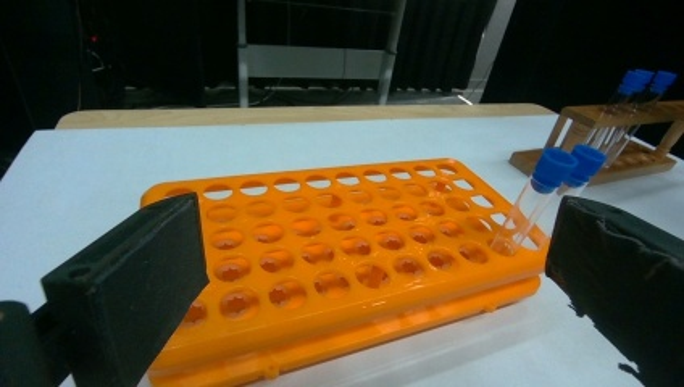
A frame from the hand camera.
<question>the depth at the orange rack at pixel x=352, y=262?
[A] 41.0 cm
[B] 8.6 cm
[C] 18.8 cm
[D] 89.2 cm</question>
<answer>[C]</answer>
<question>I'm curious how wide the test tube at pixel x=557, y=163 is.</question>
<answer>1.4 cm</answer>
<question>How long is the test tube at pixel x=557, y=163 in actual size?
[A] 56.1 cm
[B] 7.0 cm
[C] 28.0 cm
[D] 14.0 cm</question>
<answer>[B]</answer>
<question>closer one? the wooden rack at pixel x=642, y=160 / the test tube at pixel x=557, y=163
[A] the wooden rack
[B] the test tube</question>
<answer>[B]</answer>
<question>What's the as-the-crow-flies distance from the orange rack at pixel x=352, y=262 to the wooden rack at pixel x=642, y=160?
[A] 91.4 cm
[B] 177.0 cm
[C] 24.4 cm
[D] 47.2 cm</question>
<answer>[D]</answer>
